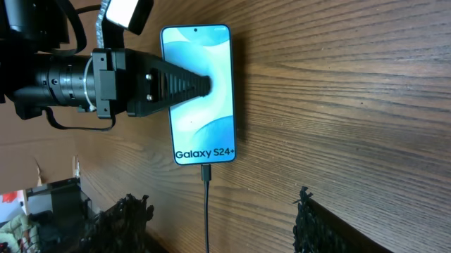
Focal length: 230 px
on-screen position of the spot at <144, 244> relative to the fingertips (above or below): Below
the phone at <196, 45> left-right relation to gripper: Left
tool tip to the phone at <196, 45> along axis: 0.186 m
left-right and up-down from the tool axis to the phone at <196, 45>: Left: 0.030 m, up: 0.048 m
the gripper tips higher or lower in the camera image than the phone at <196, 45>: Lower
